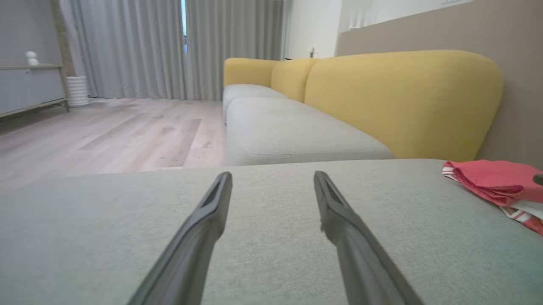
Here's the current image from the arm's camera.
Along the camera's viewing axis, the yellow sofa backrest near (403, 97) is 0.731 m out.
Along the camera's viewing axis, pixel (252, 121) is 0.853 m out.
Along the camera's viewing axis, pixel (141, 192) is 0.312 m out.
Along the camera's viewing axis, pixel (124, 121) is 2.000 m out.
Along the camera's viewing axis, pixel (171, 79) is 3.225 m out.
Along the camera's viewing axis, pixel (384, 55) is 0.888 m out.
